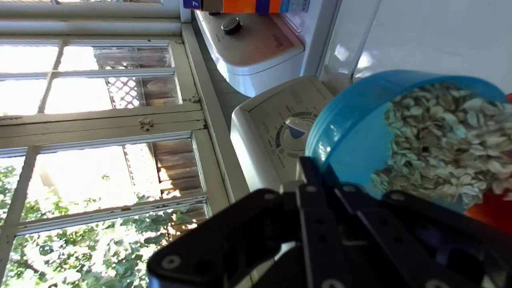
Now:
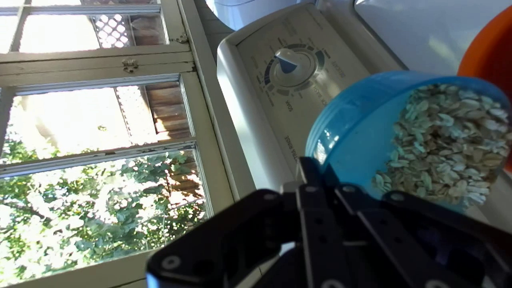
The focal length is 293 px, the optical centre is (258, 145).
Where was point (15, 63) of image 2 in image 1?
[41, 124]
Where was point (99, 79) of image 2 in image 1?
[118, 137]
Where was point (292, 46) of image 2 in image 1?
[299, 114]
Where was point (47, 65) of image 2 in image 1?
[70, 125]
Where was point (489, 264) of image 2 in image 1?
on the gripper
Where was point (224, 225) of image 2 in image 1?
on the gripper
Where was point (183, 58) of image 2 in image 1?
[195, 116]
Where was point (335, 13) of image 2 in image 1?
[336, 84]
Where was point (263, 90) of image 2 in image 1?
[274, 153]
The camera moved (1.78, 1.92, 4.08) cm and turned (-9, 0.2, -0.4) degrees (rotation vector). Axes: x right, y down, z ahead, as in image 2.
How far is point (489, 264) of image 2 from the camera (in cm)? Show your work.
In image 1: it moves with the camera, so can't triangulate
Estimated depth ≈ 9.2 cm
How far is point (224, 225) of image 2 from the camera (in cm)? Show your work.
In image 1: it moves with the camera, so can't triangulate
Estimated depth ≈ 10.1 cm
